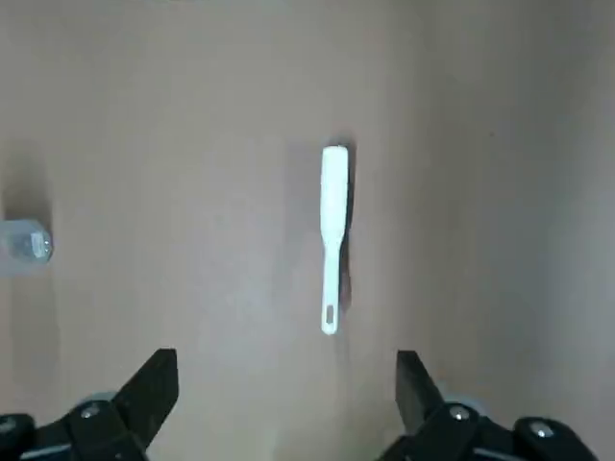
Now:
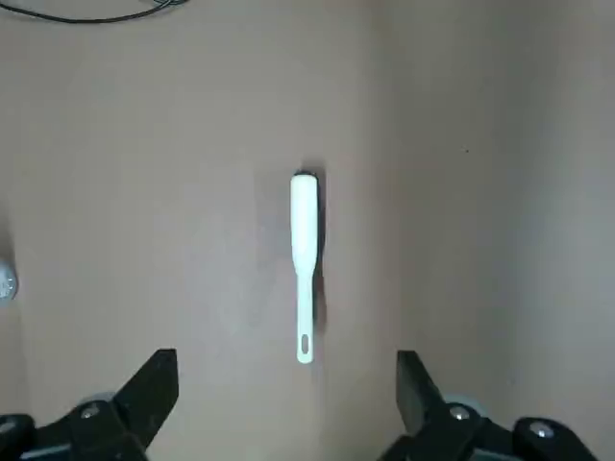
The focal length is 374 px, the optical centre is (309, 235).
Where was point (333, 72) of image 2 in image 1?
[368, 47]
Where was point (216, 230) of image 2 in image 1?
[245, 200]
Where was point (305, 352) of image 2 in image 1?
[329, 323]
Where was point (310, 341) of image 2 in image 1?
[336, 312]
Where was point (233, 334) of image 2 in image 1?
[258, 305]
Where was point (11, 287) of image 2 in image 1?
[46, 250]
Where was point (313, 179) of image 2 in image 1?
[345, 150]
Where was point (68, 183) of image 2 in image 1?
[105, 151]
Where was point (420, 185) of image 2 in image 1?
[450, 163]
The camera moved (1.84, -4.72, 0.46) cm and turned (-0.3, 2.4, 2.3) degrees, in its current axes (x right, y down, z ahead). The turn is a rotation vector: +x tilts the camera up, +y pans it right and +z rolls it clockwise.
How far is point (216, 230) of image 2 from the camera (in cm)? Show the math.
Same point in image 1: (245, 200)
Lens distortion: small
With the camera's turn undone = (245, 200) rotated by (0.3, -2.4, -2.3) degrees = (227, 201)
Disparity in y = 201 - 230 = -29 px
Pixels from centre = 201 - 235 = -34 px
Depth = (focal length * move down - pixels from centre * move ahead) / disparity = (374 * (-4.72) - (-34) * 0.46) / (-29) = (-1765.28 - (-15.64)) / (-29) = -1749.64 / (-29) = 60.3 cm
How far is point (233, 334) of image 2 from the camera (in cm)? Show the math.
Same point in image 1: (258, 305)
Lens distortion: small
With the camera's turn undone = (258, 305) rotated by (0.3, -2.4, -2.3) degrees = (245, 306)
Disparity in y = 306 - 334 = -28 px
Pixels from centre = 306 - 235 = 71 px
Depth = (focal length * move down - pixels from centre * move ahead) / disparity = (374 * (-4.72) - 71 * 0.46) / (-28) = (-1765.28 - 32.66) / (-28) = -1797.94 / (-28) = 64.2 cm
